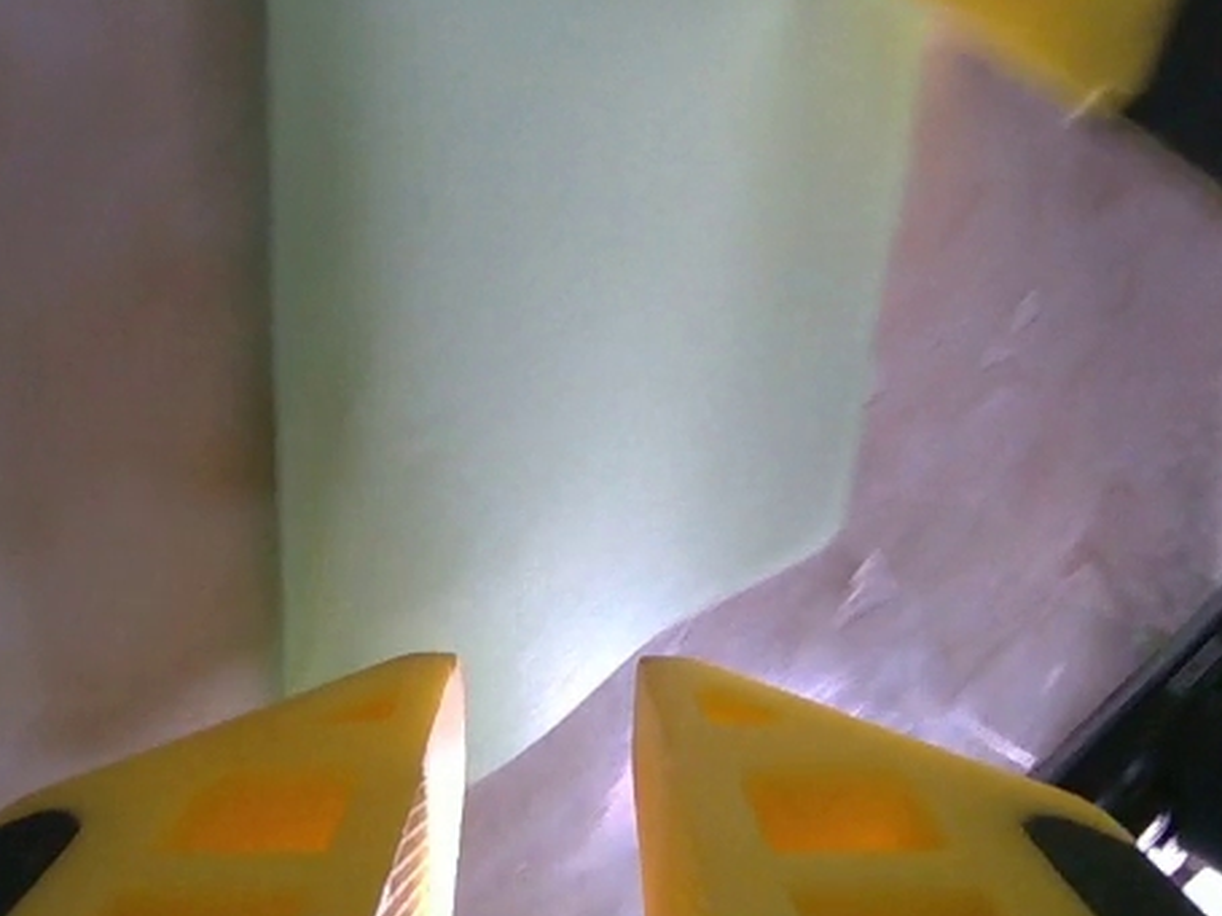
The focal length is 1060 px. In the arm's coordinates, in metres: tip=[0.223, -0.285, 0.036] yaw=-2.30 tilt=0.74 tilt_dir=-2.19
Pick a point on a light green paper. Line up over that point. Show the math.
Light green paper: at (597, 84)
Going straight down, the gripper lands at: (399, 588)
Error right in the image ≈ 0.025 m
Error up in the image ≈ 0.049 m
Image right, in the arm's axes = (cos(yaw), sin(yaw)) = (cos(-2.30), sin(-2.30)) = (-0.666, -0.746)
Image up, in the arm's axes = (-sin(yaw), cos(yaw)) = (0.746, -0.666)
Move = error right × image right + error up × image up = 0.025 × (-0.666, -0.746) + 0.049 × (0.746, -0.666) = (0.020, -0.051) m
Goal = tip + move = (0.223, -0.285) + (0.020, -0.051) = (0.243, -0.336) m
Length of the move = √(0.020² + (-0.051)²) = 0.055 m
Lined up before moving (within 0.02 m)? 0.055 ≥ 0.02, so no
